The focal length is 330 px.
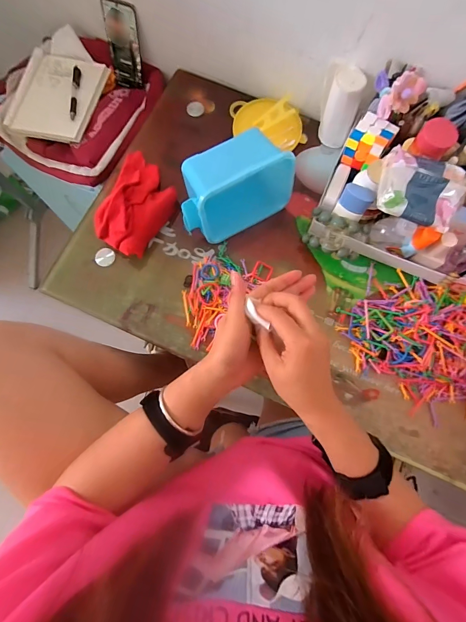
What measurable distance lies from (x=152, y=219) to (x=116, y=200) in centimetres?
6.4

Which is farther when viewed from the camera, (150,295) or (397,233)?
(150,295)

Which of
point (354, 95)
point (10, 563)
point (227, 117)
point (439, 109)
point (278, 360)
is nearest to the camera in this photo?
point (10, 563)

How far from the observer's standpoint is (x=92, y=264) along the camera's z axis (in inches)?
23.10

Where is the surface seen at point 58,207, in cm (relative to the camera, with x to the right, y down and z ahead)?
(-57.9, -34.2, 110.4)

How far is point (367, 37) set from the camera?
496 mm

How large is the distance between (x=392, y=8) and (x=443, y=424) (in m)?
0.606

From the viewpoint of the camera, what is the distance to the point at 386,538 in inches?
12.64

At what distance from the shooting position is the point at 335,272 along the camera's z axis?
0.587 metres

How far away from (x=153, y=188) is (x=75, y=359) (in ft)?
1.076

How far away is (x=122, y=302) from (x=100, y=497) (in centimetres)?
31.6

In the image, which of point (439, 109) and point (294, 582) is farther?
point (439, 109)

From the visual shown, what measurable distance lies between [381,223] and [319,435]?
356mm

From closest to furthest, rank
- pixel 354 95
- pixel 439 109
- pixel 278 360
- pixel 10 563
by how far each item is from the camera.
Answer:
pixel 10 563 → pixel 278 360 → pixel 439 109 → pixel 354 95

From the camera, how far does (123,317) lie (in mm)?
563

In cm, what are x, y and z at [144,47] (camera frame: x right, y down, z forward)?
(-18.3, -54.5, 68.9)

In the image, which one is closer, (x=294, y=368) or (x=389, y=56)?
(x=294, y=368)

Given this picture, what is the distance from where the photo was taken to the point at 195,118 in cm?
66.1

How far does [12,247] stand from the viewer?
4.301 ft

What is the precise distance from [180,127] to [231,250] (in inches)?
11.06

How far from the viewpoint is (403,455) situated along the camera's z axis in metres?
0.511

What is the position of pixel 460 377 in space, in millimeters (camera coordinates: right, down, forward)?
(352, 102, 517)

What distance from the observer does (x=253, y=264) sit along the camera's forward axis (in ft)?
1.901
